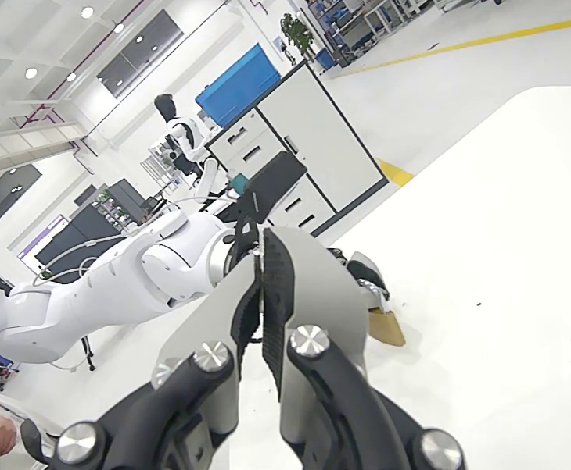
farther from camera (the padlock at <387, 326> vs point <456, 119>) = point <456, 119>
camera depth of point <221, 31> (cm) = 612
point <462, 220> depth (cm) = 45
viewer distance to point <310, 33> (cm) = 623
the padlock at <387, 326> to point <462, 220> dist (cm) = 17
